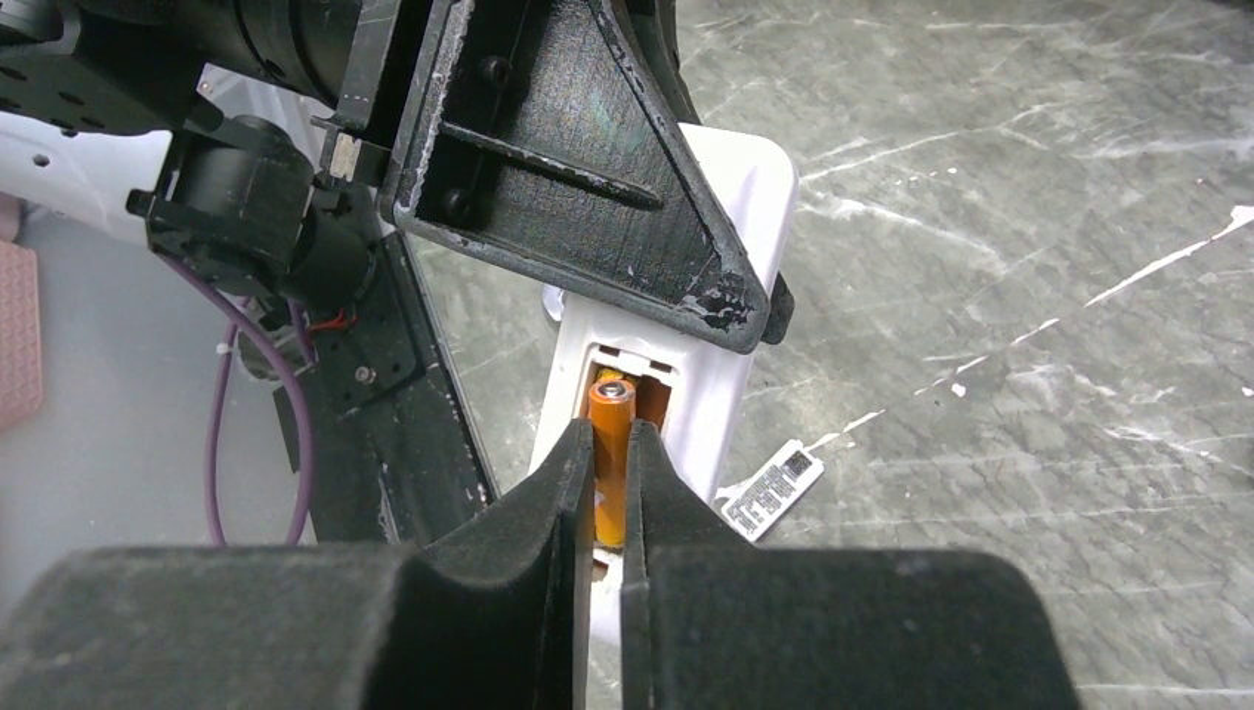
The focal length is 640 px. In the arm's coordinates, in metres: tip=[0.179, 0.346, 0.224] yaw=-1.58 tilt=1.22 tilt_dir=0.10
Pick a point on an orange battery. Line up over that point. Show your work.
Orange battery: at (611, 395)
Going straight down, the gripper lands at: (747, 511)
Offset right in the picture ≈ 0.004 m
Offset up in the picture ≈ 0.006 m
Picture right, in the arm's axes = (cos(yaw), sin(yaw)) = (cos(-1.58), sin(-1.58)) = (-0.009, -1.000)
Picture up, in the arm's axes = (-sin(yaw), cos(yaw)) = (1.000, -0.009)
Move = offset right · picture right + offset up · picture up = 0.004 · (-0.009, -1.000) + 0.006 · (1.000, -0.009) = (0.006, -0.004) m
Target = tip + move = (0.179, 0.346) + (0.006, -0.004) = (0.185, 0.342) m
Distance to move = √(0.006² + (-0.004)²) = 0.007 m
Lined up already (within 0.02 m)? 0.007 < 0.02, so yes
